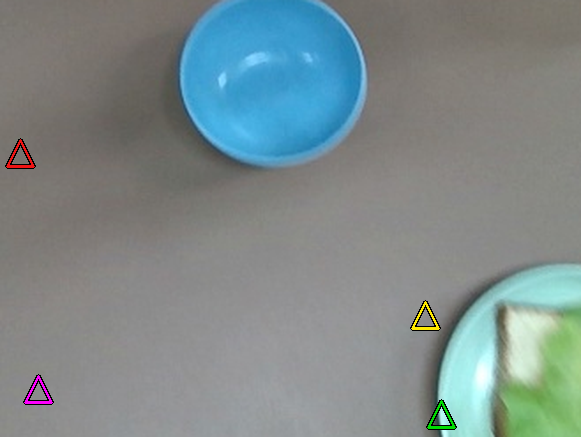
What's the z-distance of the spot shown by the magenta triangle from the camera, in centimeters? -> 49.6
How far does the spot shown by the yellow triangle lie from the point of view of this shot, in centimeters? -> 52.5
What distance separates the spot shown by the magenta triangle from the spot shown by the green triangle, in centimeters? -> 28.7
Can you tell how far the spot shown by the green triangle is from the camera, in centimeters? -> 49.2
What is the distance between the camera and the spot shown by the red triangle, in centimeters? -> 51.9
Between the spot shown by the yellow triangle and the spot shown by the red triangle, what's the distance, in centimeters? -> 33.3
